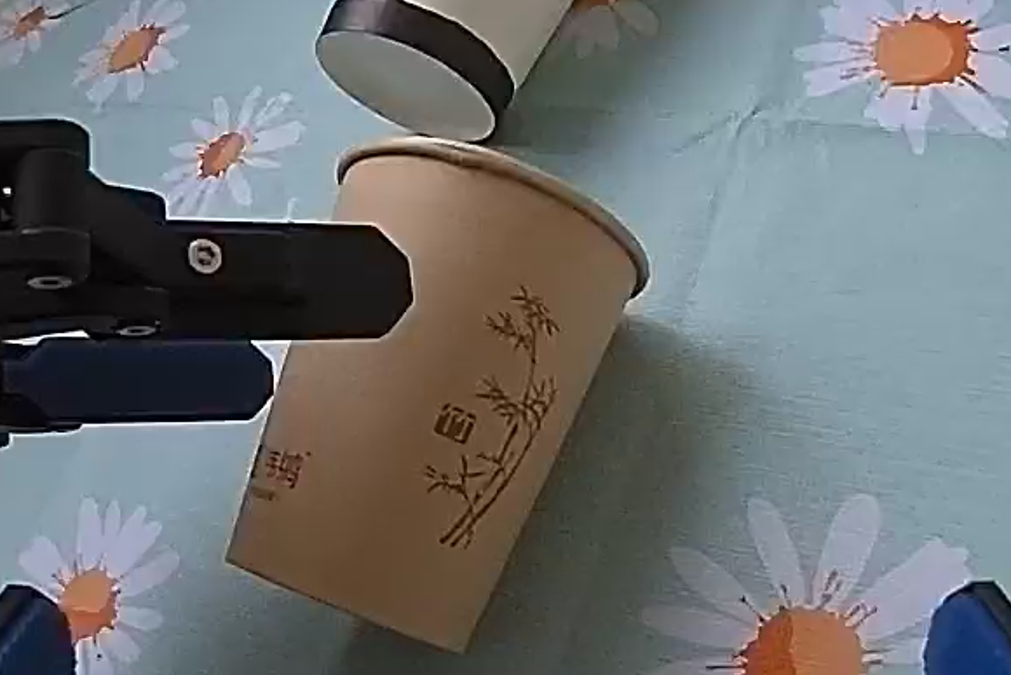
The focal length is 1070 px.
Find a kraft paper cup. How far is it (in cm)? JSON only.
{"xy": [401, 466], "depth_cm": 18.9}
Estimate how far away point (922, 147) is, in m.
0.241
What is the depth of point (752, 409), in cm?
22.5
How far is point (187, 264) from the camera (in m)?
0.153
